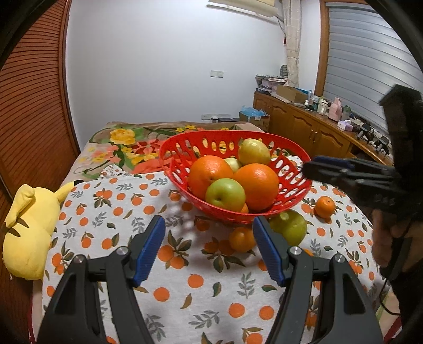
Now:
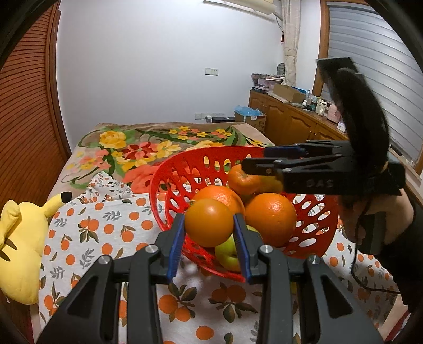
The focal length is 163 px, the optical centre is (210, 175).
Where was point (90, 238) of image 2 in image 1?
[103, 204]
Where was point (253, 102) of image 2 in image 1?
[258, 103]
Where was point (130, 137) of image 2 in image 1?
[139, 134]
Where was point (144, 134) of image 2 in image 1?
[152, 132]
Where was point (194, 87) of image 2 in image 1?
[200, 89]
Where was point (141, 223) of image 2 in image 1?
[149, 191]
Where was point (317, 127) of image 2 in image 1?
[319, 126]
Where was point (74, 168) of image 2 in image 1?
[86, 161]
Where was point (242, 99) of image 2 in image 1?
[247, 100]
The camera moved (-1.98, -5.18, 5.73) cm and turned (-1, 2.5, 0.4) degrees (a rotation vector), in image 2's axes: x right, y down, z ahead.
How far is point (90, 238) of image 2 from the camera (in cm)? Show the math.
Same point in image 1: (103, 204)
Lens distortion: too large to triangulate
Depth by eye ≈ 20.1 cm
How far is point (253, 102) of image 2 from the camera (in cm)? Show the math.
Same point in image 1: (258, 103)
Lens distortion: too large to triangulate
Depth by eye ≈ 200.9 cm
